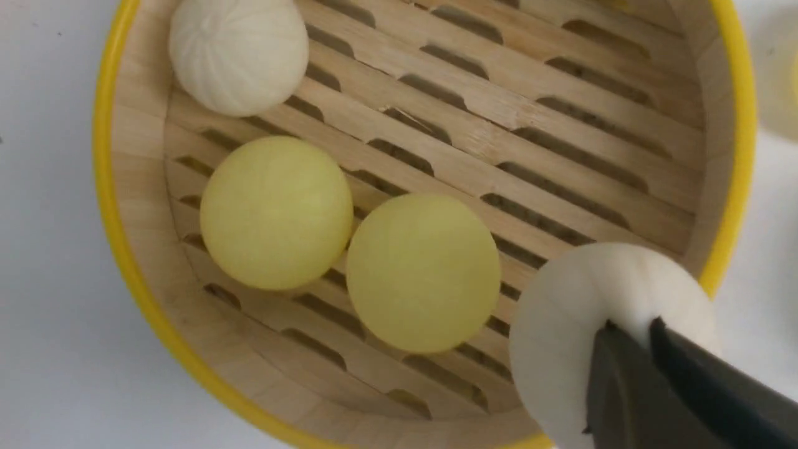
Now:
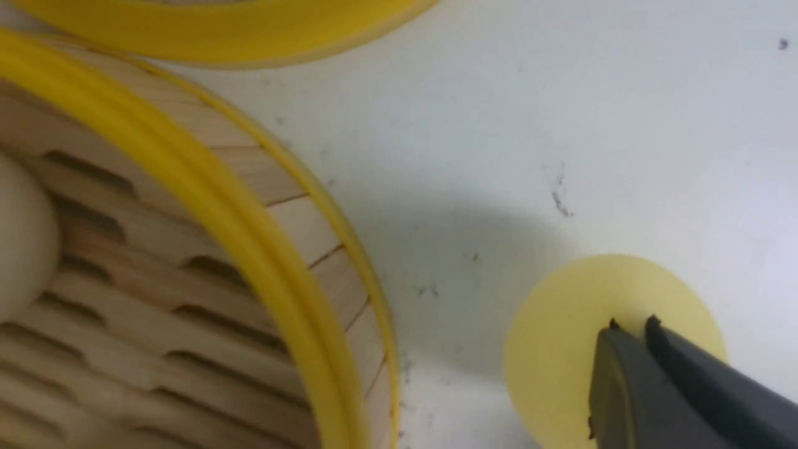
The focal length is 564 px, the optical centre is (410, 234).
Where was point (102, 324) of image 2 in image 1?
[484, 72]
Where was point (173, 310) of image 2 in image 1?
[548, 58]
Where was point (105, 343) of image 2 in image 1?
[484, 88]
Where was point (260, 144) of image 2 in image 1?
out of view
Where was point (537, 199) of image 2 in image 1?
out of view
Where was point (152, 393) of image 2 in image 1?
[516, 133]
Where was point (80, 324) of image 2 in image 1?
[465, 73]
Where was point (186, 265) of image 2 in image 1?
[565, 20]
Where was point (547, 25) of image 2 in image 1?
out of view
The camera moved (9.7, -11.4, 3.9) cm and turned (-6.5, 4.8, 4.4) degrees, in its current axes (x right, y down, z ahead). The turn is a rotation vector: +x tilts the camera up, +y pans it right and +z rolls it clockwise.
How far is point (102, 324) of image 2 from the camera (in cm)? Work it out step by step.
Same point in image 1: (484, 72)
Lens distortion: small
Corrected for the turn = (484, 72) rotated by (6.5, -4.8, -4.4) degrees = (423, -2)
Parallax in y = -2 - 324 = -326 px
Pixels from centre = -2 - 234 = -236 px
Depth = (focal length * move down - pixels from centre * move ahead) / parallax = (564 * (-11.4) - (-236) * 3.9) / (-326) = (-6429.6 - (-920.4)) / (-326) = -5509.2 / (-326) = 16.9 cm
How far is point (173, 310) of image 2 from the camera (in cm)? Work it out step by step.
Same point in image 1: (548, 58)
Lens distortion: small
Corrected for the turn = (548, 58) rotated by (6.5, -4.8, -4.4) degrees = (487, -20)
Parallax in y = -20 - 310 = -330 px
Pixels from centre = -20 - 234 = -254 px
Depth = (focal length * move down - pixels from centre * move ahead) / parallax = (564 * (-11.4) - (-254) * 3.9) / (-330) = (-6429.6 - (-990.6)) / (-330) = -5439 / (-330) = 16.5 cm
